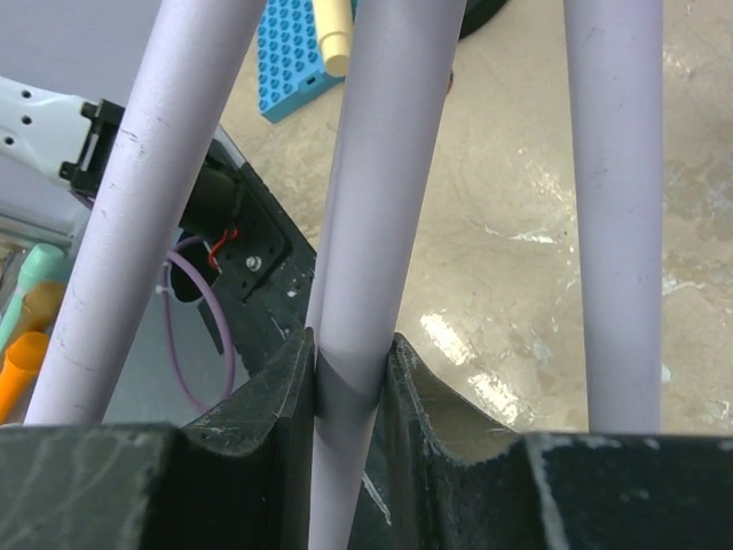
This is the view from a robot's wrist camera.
What is the distance between the camera and the spot at (198, 292)?
(1) 230 millimetres
(2) 480 millimetres
2
What's the distance from my viewpoint to the spot at (683, 426)?
(1) 753 millimetres
(2) 236 millimetres
(3) 422 millimetres
(4) 132 millimetres
2
Can you tell how far the spot at (414, 392) is from the camera?
(1) 96 millimetres
(2) 182 millimetres
1
800 millimetres — is the spot at (115, 401) closer than that to the camera?
(1) No
(2) Yes
2
Find the distance between the spot at (570, 212) and the camera.
(1) 164 millimetres
(2) 530 millimetres
(3) 91 millimetres
(4) 294 millimetres
4
From the camera, how far is the spot at (628, 23)?
(1) 56 millimetres
(2) 178 millimetres
(3) 317 millimetres
(4) 100 millimetres
4
depth of the spot at (695, 81)
(1) 272 millimetres
(2) 131 millimetres
(3) 567 millimetres
(4) 63 millimetres
1
What's the spatial distance between the spot at (414, 392) and the spot at (115, 401)?
(1) 1469 millimetres
(2) 875 millimetres
(3) 521 millimetres
3
